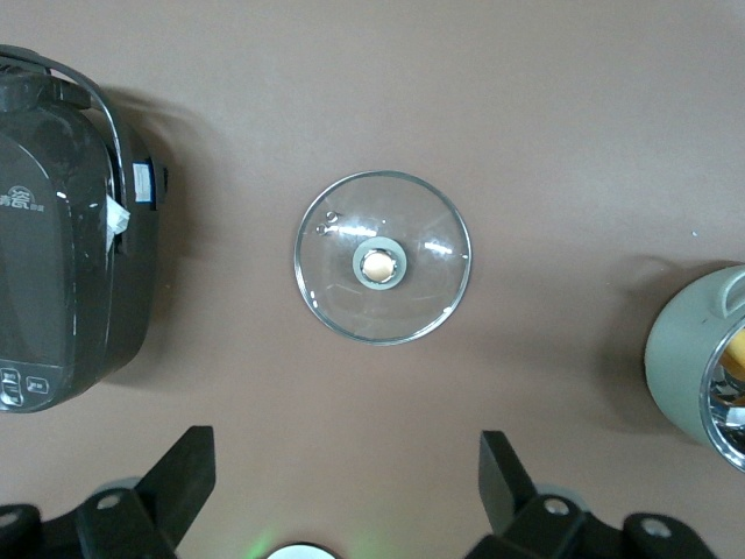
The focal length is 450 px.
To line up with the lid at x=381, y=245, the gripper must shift right.
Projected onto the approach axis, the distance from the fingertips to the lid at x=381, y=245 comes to 437 mm.
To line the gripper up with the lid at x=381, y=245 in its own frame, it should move 16 mm right and 76 mm up.
